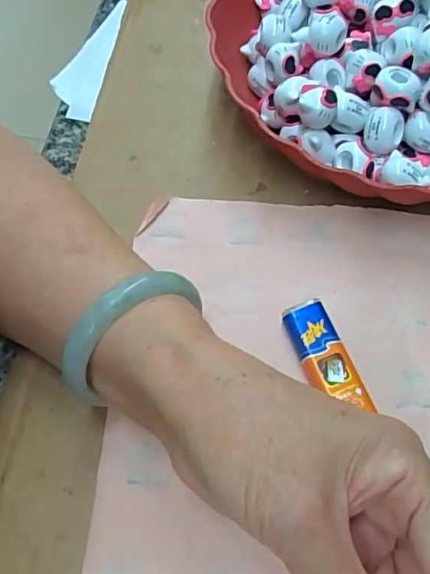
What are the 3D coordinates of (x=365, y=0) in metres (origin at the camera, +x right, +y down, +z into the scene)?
(0.094, -0.178, 0.310)

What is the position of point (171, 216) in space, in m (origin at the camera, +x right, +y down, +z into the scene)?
(-0.025, -0.042, 0.309)

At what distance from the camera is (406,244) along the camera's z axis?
0.961 ft

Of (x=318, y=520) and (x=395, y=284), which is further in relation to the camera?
(x=395, y=284)

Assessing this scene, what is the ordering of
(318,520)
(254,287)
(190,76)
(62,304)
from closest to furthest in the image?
(318,520) → (62,304) → (254,287) → (190,76)

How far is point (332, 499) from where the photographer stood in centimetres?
16.1

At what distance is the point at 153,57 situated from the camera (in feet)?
1.199

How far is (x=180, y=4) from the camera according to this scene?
383 millimetres

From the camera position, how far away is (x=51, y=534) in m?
0.246

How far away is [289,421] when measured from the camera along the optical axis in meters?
0.171

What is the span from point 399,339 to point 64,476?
17.7cm

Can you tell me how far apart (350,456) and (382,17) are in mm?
256

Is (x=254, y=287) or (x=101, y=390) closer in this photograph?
(x=101, y=390)

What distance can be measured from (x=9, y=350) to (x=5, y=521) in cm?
8.3

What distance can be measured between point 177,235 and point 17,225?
0.091 metres

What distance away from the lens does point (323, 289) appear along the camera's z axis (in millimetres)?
283

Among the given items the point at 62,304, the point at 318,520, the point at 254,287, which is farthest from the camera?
the point at 254,287

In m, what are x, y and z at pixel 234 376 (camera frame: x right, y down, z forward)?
(0.007, 0.030, 0.180)

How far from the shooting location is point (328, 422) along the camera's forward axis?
0.173 meters

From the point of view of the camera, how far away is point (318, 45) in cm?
29.2

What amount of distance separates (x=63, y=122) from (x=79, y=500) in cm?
23.2

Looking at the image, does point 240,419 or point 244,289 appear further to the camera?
point 244,289

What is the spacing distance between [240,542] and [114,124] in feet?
0.833
